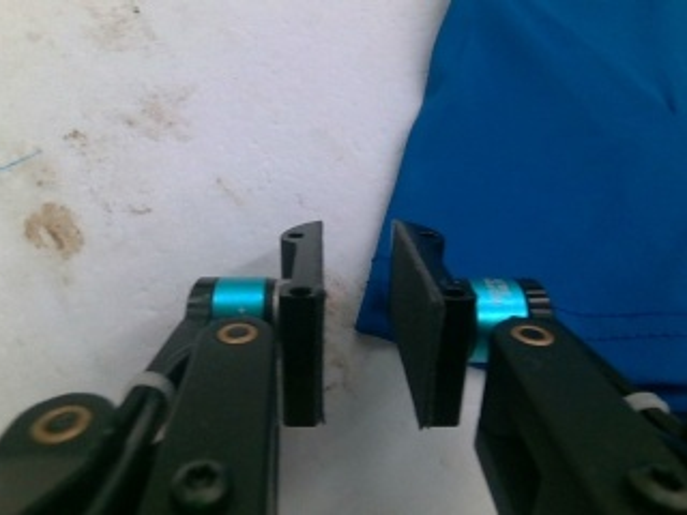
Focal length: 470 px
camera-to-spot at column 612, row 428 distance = 5.6 centimetres.
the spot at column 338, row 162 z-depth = 13.4 centimetres.
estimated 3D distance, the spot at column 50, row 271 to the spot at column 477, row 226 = 10.4 centimetres.
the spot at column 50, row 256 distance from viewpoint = 10.7 centimetres.
